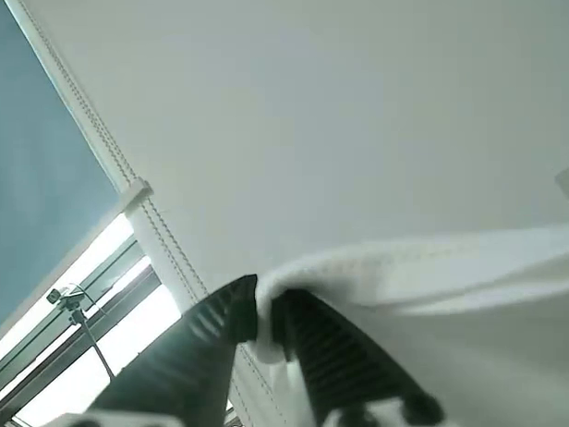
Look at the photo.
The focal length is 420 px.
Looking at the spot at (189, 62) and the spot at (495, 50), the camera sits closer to the spot at (495, 50).
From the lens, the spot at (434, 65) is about 64.1 cm away.
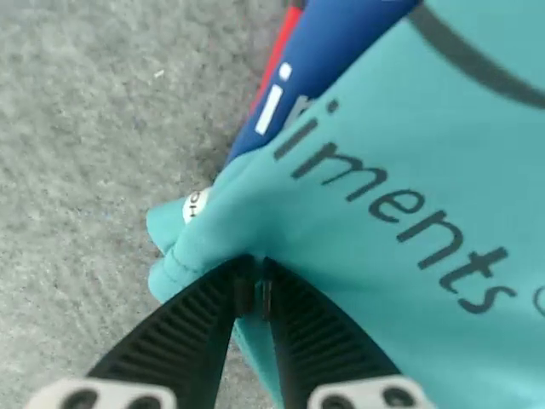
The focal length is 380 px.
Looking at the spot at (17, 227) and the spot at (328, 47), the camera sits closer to the spot at (328, 47).
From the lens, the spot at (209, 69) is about 11.3 cm away.
